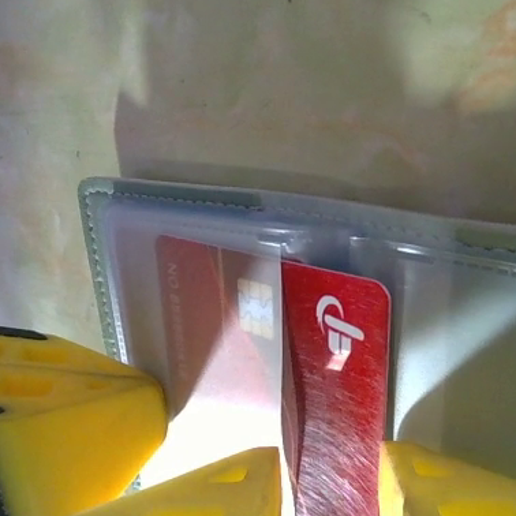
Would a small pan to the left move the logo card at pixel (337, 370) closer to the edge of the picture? yes
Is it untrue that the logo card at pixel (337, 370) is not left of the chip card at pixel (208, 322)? no
